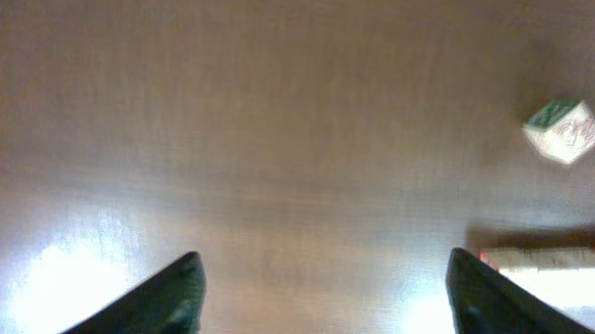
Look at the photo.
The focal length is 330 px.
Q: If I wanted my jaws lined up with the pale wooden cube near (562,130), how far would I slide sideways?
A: 6.2 in right.
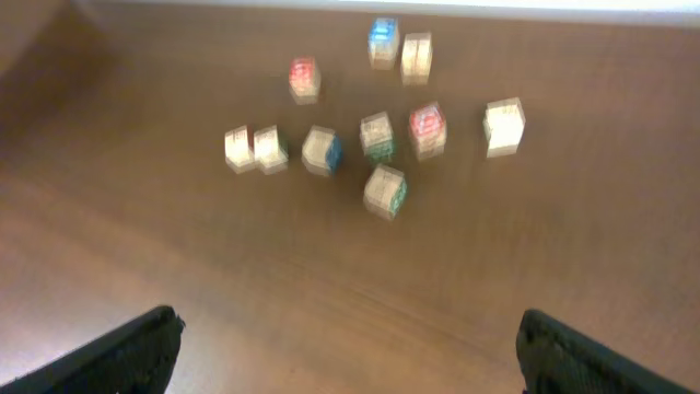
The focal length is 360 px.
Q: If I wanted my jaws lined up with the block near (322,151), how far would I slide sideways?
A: 1.2 in left.
